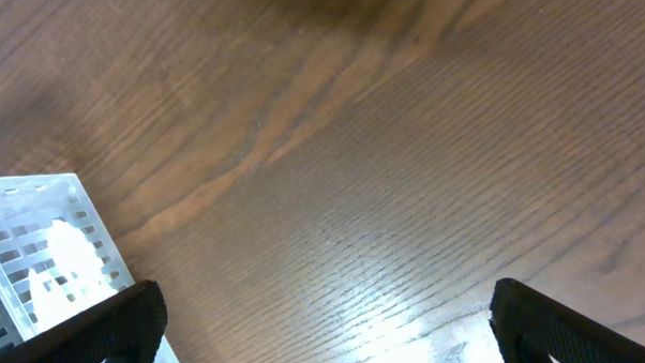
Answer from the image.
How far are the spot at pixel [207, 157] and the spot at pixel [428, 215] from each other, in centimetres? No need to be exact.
About 16 cm apart.
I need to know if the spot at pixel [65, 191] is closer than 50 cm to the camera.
yes
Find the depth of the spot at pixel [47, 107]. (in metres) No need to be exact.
0.28 m.
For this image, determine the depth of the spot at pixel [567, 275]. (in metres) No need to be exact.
0.22 m, roughly.
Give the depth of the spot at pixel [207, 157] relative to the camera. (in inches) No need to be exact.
Maybe 10 in.
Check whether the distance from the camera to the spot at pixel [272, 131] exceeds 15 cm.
yes
